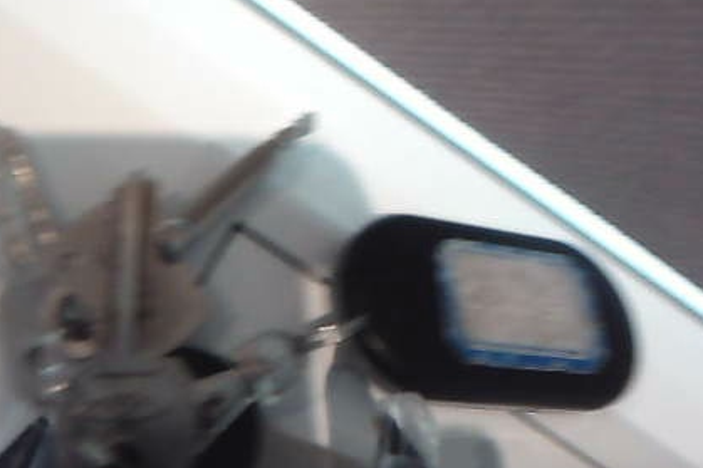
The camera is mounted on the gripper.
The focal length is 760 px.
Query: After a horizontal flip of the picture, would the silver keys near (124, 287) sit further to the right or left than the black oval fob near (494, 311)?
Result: right
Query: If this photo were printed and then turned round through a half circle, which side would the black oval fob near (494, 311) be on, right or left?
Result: left
